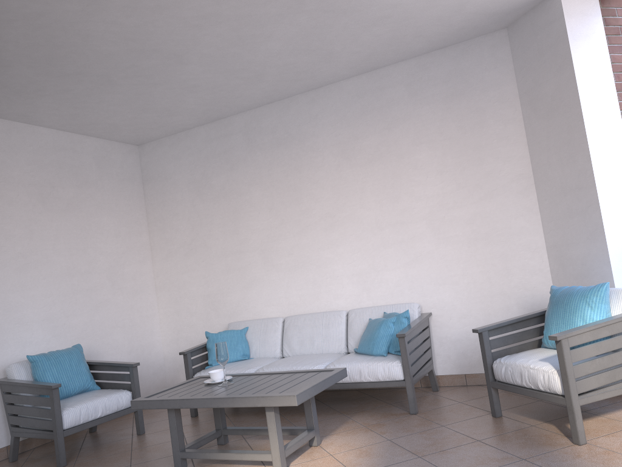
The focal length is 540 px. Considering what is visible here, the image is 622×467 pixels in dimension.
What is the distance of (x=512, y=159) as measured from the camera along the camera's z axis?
174 inches

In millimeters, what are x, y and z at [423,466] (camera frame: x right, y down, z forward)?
(614, 1272, 2949)

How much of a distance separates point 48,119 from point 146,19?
209 cm

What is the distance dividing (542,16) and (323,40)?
1.66 m

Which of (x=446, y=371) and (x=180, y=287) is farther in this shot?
(x=180, y=287)

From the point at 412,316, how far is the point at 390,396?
713mm

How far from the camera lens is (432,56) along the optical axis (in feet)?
15.5

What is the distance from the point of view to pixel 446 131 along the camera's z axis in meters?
4.67

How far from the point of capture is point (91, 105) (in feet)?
15.8

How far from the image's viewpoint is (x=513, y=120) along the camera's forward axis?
4419 millimetres

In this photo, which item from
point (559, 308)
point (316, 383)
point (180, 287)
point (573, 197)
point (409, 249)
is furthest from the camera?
point (180, 287)

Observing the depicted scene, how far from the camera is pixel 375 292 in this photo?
4.96 m

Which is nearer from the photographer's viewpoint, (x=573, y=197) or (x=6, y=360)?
(x=573, y=197)

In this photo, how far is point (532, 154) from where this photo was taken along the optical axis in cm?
433

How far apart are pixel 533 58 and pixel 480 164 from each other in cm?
91

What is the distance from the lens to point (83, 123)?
5.26 meters

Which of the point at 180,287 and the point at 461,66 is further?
the point at 180,287

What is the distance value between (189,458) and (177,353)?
267cm

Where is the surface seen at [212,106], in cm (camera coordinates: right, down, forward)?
(-98, -125, 532)

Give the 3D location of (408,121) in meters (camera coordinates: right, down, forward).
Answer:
(0.87, -1.00, 4.83)

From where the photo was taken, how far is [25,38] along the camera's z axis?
349cm

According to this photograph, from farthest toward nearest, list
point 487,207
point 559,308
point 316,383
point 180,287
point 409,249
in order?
point 180,287 → point 409,249 → point 487,207 → point 559,308 → point 316,383

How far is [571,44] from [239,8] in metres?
2.37
